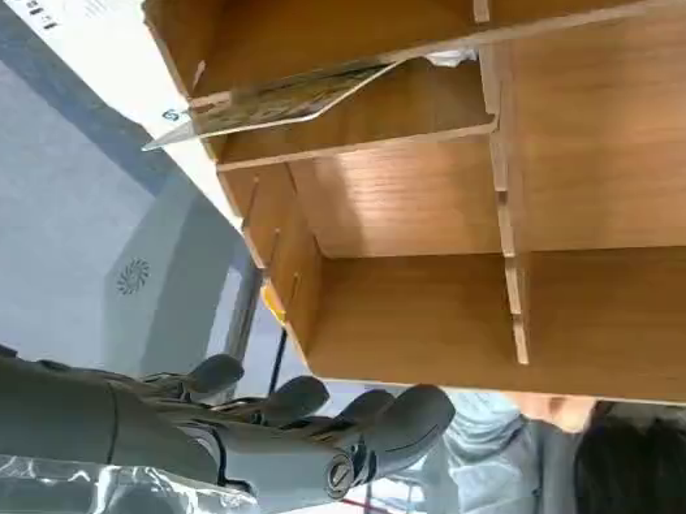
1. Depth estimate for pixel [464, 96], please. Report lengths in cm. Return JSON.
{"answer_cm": 17.8}
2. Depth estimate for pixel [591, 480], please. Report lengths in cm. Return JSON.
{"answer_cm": 66.0}
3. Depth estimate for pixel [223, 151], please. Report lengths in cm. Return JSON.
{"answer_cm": 21.0}
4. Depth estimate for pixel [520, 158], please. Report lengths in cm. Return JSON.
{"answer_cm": 21.7}
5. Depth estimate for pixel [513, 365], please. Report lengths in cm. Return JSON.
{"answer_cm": 23.3}
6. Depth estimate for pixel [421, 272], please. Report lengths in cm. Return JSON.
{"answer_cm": 27.2}
